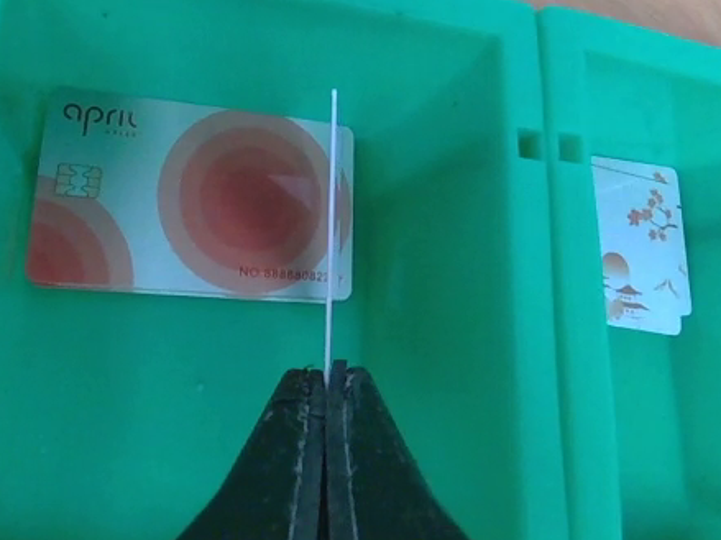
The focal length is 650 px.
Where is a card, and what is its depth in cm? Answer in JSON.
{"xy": [183, 199], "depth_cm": 18.1}
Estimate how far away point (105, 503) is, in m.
0.16
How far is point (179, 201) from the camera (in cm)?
18.1
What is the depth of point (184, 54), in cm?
15.8
